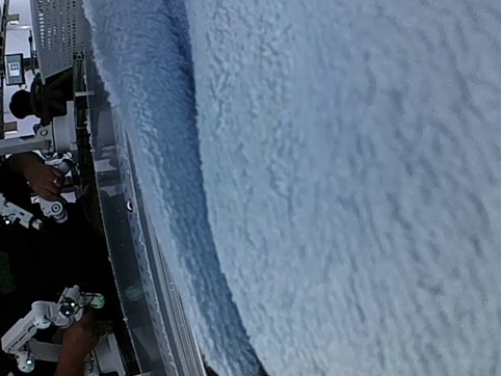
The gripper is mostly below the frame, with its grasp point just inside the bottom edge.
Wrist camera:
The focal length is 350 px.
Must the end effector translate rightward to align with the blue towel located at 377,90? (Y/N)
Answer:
Y
